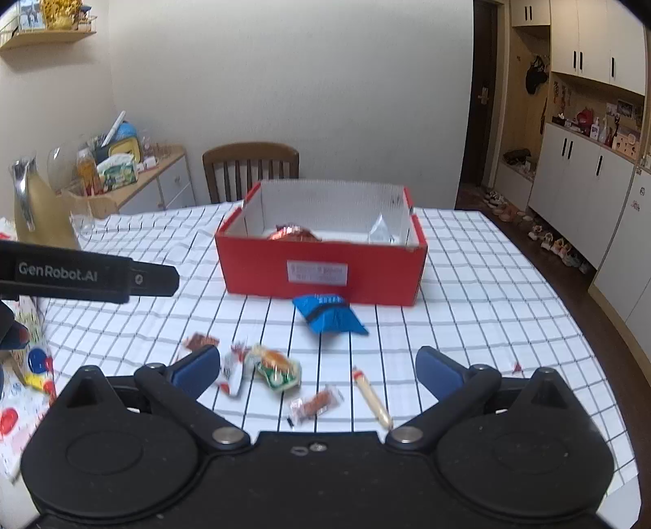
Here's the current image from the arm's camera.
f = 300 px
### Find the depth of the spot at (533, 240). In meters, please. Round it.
Approximately 1.99 m

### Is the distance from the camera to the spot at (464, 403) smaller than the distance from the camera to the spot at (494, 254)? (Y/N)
Y

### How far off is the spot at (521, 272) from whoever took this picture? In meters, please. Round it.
Approximately 0.48 m

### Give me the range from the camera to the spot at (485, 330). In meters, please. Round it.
Approximately 0.37 m

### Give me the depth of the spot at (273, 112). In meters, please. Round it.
Approximately 1.09 m

